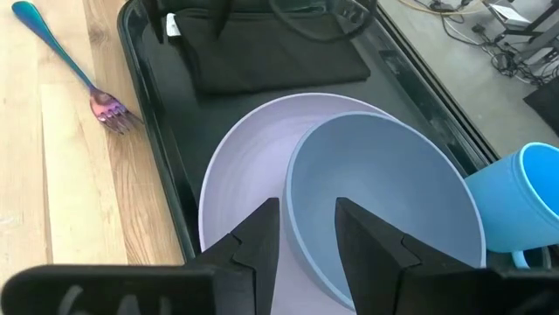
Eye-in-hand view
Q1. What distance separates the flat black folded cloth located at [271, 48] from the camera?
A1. 36.1 cm

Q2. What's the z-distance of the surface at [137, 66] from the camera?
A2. 27.8 cm

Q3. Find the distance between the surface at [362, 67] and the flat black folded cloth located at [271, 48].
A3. 13.0 cm

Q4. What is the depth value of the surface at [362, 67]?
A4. 39.4 cm

